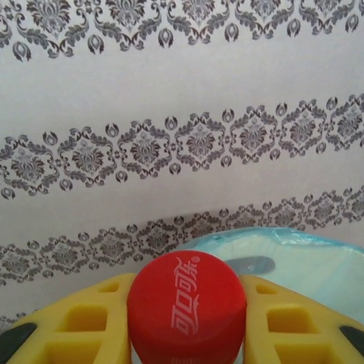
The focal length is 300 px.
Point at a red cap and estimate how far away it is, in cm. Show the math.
Location: (185, 303)
Endpoints: (127, 307), (246, 307)
Size in the image = 246 − 127 = 119 px
Actual size ≈ 2.9 cm
Depth = focal length × actual size / size in the image = 300 × 2.9 / 119 = 7.3 cm
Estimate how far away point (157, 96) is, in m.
0.285
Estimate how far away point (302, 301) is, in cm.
7.2
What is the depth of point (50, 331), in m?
0.061
